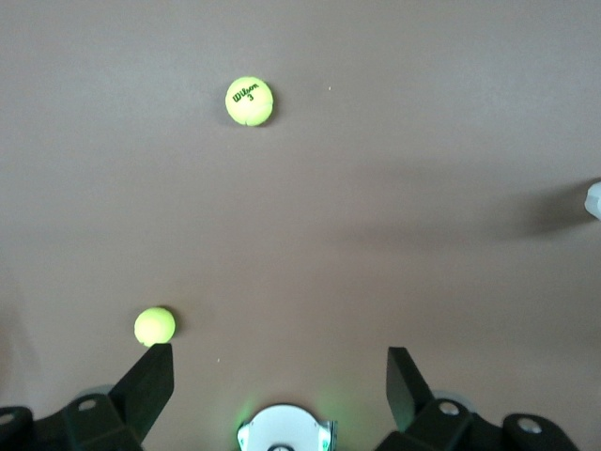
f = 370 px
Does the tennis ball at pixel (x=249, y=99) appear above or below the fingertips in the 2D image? above
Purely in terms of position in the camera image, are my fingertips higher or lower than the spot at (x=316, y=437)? higher
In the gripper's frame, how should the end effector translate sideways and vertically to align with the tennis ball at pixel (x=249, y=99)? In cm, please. 6.6 cm left / 21.3 cm up
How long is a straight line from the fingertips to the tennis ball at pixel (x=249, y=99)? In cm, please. 42.7 cm
